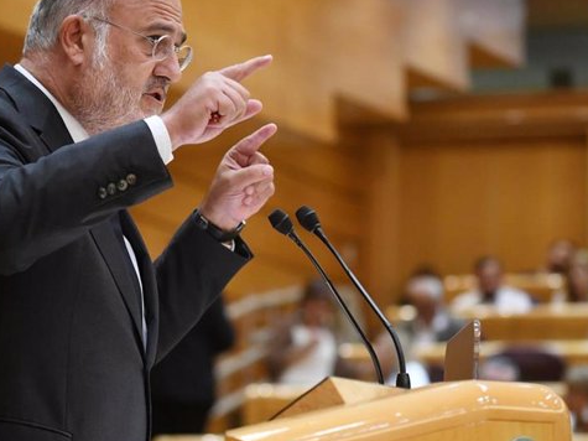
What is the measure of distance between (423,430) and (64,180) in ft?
1.30

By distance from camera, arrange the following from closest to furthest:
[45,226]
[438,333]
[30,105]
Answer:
[45,226] < [30,105] < [438,333]

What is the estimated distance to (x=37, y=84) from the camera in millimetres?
2940

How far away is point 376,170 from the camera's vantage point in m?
17.6

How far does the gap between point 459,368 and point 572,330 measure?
362 inches

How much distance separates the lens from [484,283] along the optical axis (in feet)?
44.6

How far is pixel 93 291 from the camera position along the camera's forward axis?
2695mm

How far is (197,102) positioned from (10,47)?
4163 millimetres

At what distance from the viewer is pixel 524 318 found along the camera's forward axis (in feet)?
39.4

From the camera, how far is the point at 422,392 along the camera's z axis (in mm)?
2423

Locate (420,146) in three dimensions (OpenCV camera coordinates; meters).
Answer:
(0.86, -0.50, 18.45)

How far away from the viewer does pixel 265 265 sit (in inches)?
515

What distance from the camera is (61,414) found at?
259 cm

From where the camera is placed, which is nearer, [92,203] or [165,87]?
[92,203]

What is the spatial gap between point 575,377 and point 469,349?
19.9ft

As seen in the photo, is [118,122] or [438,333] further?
[438,333]

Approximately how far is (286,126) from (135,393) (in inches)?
290

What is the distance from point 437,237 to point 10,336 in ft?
51.4

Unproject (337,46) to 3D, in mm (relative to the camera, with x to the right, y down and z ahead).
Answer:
(180, -721, 11163)

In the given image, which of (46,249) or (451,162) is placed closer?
(46,249)

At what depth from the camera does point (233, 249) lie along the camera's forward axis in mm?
3275

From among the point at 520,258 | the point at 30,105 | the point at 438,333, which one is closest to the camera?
the point at 30,105

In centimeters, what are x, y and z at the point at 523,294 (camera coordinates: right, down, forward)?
(117, 38, 1373)
